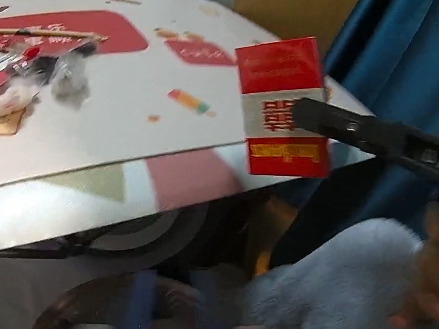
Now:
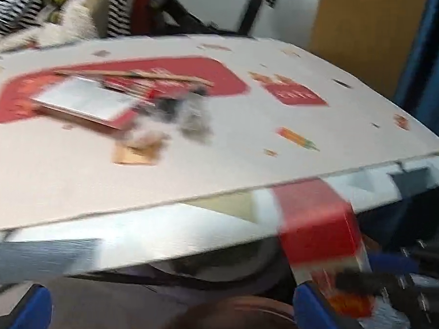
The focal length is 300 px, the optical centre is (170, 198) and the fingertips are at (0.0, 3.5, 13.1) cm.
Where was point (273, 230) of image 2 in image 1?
[144, 210]
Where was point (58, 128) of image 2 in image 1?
out of view
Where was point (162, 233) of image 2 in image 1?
[14, 217]
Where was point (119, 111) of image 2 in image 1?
out of view
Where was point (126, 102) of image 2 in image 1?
[2, 64]
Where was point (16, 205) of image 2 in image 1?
out of view
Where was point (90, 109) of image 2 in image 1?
out of view
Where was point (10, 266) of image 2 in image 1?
out of view
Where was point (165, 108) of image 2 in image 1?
[44, 69]
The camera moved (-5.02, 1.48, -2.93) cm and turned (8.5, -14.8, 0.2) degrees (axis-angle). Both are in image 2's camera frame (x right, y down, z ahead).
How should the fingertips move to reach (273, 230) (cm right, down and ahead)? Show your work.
In image 1: (144, 210)
Lens distortion: too large to triangulate
Depth ≈ 24.3 cm
Right of the camera ≈ 8.7 cm
Down from the camera ≈ 2.7 cm
Offset = (right, down, depth) - fingertips = (8.7, 2.7, 24.3) - (0.0, 3.5, 13.1) = (8.7, -0.8, 11.2) cm
Between the fingers? no
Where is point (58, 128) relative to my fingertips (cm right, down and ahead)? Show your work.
In image 1: out of view, so can't triangulate
Depth ≈ 31.8 cm
Right of the camera ≈ -12.8 cm
Down from the camera ≈ -8.0 cm
Offset = (right, down, depth) - fingertips = (-12.8, -8.0, 31.8) - (0.0, 3.5, 13.1) = (-12.8, -11.5, 18.7) cm
Between the fingers? no
